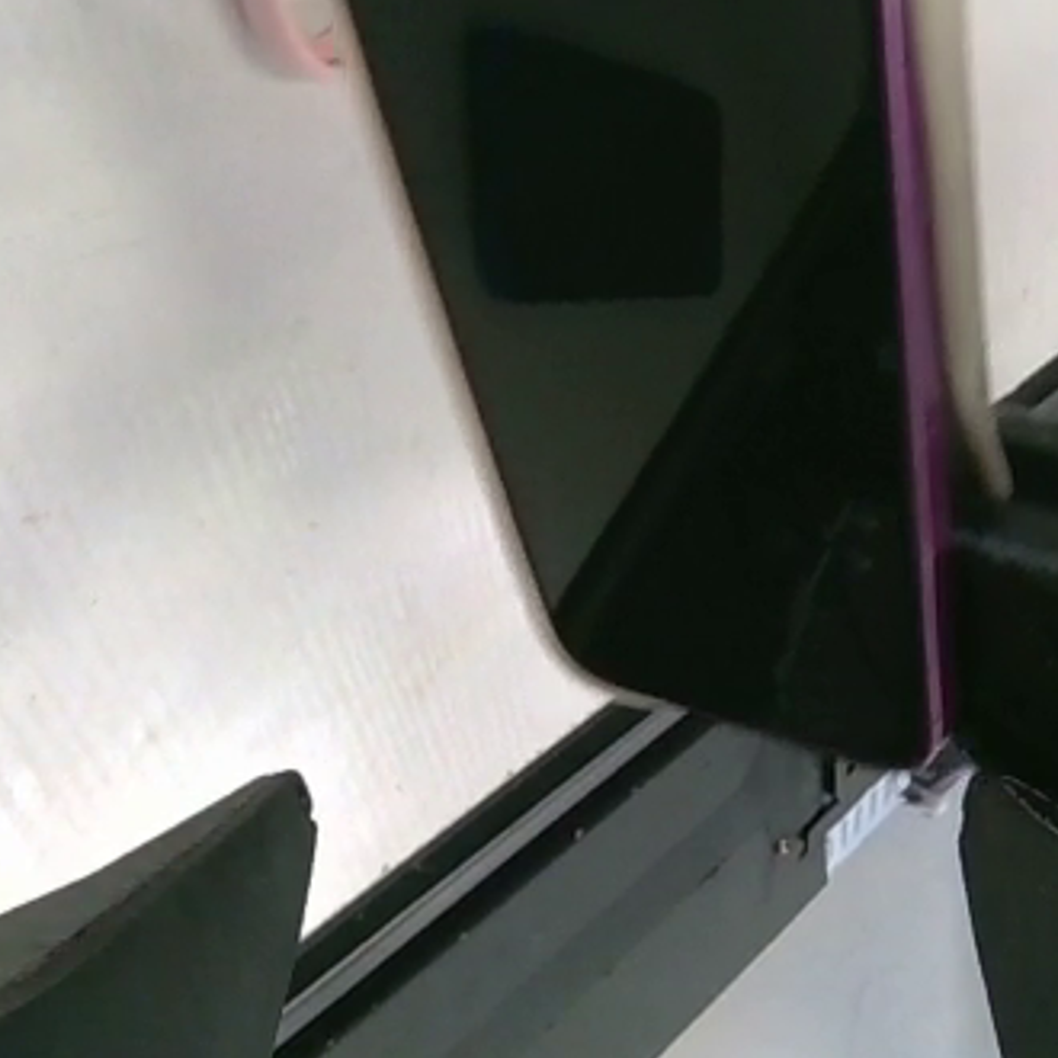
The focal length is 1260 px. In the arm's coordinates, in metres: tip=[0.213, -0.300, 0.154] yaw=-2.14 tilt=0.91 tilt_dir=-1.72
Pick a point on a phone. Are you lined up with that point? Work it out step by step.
Phone: pixel (642, 280)
Where the gripper would land if it went straight down: (35, 476)
Error right in the image ≈ 0.022 m
Error up in the image ≈ 0.053 m
Image right, in the arm's axes = (cos(yaw), sin(yaw)) = (cos(-2.14), sin(-2.14)) = (-0.539, -0.842)
Image up, in the arm's axes = (-sin(yaw), cos(yaw)) = (0.842, -0.539)
Move = error right × image right + error up × image up = 0.022 × (-0.539, -0.842) + 0.053 × (0.842, -0.539) = (0.033, -0.047) m
Target = tip + move = (0.213, -0.300) + (0.033, -0.047) = (0.246, -0.347) m
Length of the move = √(0.033² + (-0.047)²) = 0.057 m
Lined up (within 0.02 m)? 0.057 ≥ 0.02, so no
